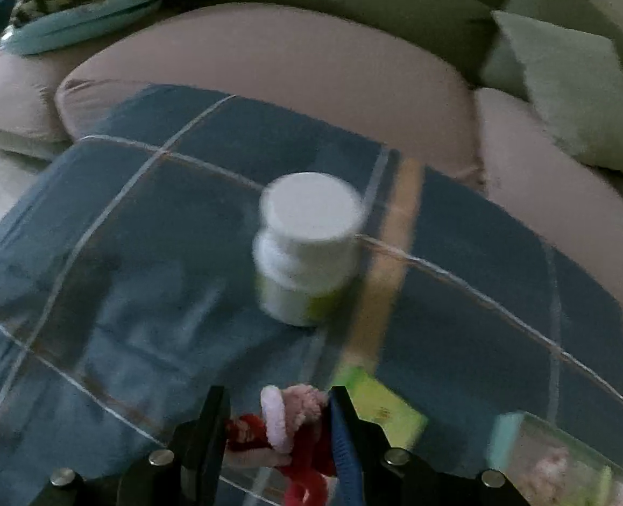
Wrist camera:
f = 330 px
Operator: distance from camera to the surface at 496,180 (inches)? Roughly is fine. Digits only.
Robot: 18
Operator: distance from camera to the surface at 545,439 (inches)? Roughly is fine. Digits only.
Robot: 8
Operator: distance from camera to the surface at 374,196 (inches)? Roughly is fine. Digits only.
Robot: 12
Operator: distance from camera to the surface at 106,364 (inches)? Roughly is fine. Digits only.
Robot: 7
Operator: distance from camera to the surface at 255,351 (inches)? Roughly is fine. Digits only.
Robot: 9
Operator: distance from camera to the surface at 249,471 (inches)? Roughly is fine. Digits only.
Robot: 7
